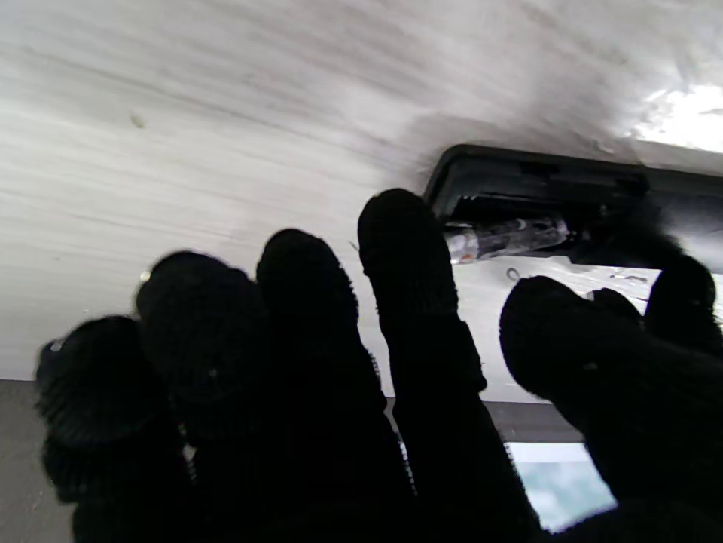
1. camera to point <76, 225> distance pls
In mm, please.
About 136 mm from the camera.
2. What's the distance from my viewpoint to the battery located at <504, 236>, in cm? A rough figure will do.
Its depth is about 12 cm.
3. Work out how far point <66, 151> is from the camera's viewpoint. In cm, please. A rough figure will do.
11 cm or so.
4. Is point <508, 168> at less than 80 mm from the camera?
nope
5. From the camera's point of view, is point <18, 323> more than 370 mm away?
nope
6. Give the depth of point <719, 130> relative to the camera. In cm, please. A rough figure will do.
Looks like 10 cm.
